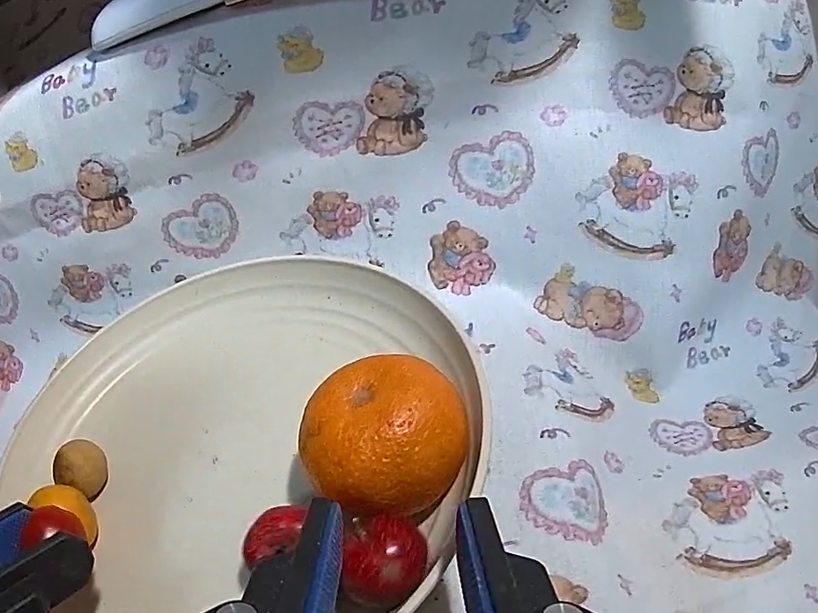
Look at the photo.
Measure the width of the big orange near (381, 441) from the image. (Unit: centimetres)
4.8 centimeters.

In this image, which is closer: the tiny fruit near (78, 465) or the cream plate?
The tiny fruit.

